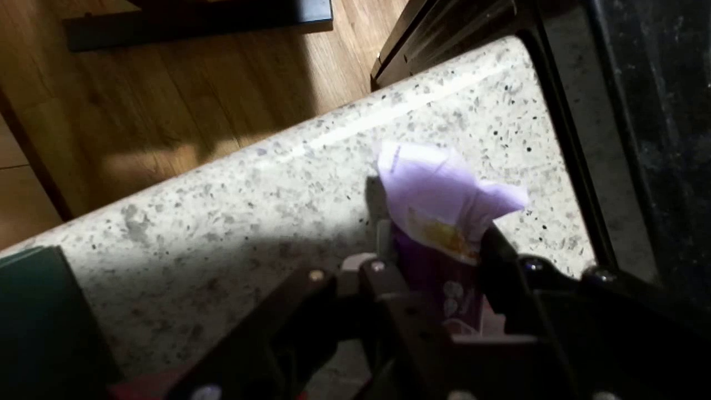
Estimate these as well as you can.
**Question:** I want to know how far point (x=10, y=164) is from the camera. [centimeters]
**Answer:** 91.7 centimeters

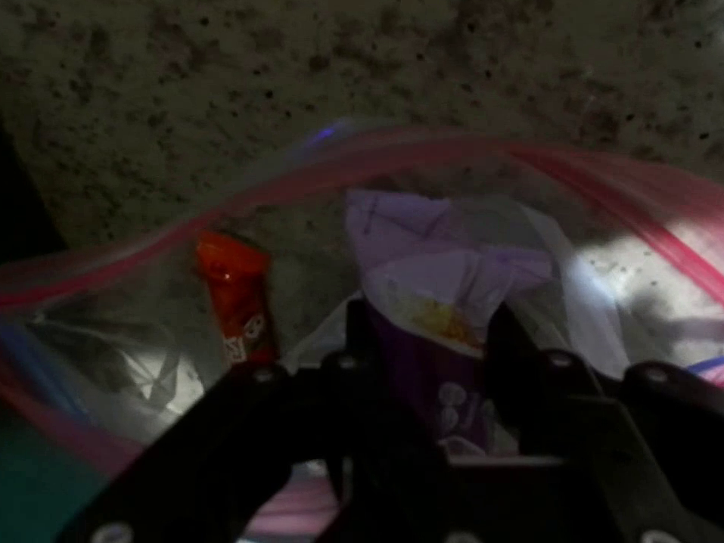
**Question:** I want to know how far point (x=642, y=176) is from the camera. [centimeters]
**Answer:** 15.9 centimeters

